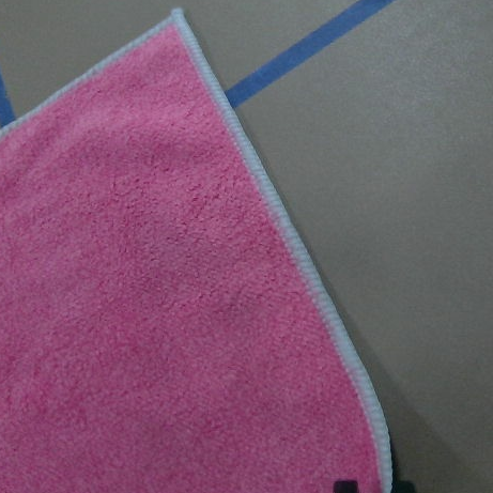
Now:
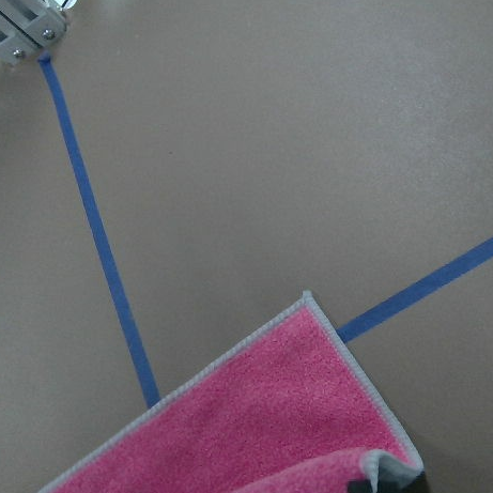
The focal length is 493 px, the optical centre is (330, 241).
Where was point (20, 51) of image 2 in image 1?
out of view
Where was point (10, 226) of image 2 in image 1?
out of view
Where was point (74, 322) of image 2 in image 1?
out of view
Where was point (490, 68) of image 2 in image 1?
out of view
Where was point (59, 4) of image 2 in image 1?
out of view
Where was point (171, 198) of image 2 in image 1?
out of view
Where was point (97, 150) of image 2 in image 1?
out of view
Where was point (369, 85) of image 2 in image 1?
out of view
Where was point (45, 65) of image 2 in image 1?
out of view
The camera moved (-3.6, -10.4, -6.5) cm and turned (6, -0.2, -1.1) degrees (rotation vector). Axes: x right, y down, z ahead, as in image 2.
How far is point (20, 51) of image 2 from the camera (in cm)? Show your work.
In image 1: out of view, so can't triangulate
Depth by eye ≈ 44.3 cm
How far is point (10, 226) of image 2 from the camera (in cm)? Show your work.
In image 1: out of view, so can't triangulate
Depth by eye ≈ 39.2 cm
